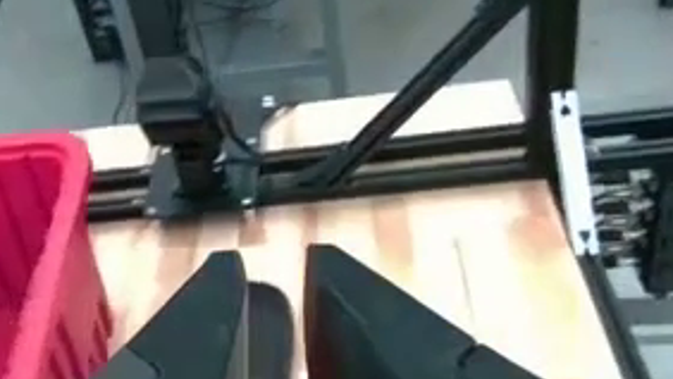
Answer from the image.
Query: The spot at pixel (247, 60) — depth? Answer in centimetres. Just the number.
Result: 255.4
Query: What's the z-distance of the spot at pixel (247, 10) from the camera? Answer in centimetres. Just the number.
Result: 266.3
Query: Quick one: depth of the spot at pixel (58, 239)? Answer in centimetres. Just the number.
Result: 55.1
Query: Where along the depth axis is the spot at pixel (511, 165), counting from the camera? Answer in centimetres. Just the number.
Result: 85.2
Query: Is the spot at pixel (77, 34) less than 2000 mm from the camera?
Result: no
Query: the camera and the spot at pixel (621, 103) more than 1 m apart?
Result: yes
